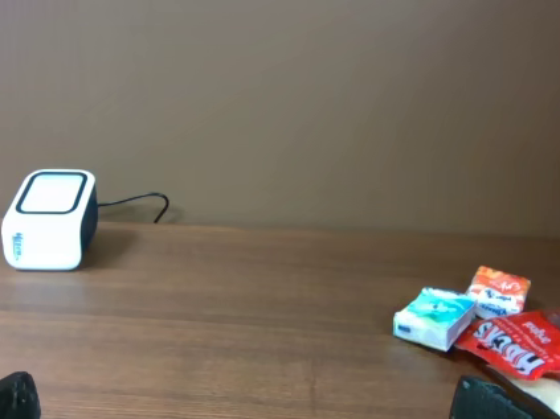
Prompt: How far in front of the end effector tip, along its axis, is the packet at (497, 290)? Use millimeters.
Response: 318 millimeters

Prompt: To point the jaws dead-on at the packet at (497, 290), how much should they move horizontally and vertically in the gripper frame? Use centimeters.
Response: Right 26.5 centimeters / down 16.8 centimeters

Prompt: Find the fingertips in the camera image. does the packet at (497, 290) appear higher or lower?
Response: Higher

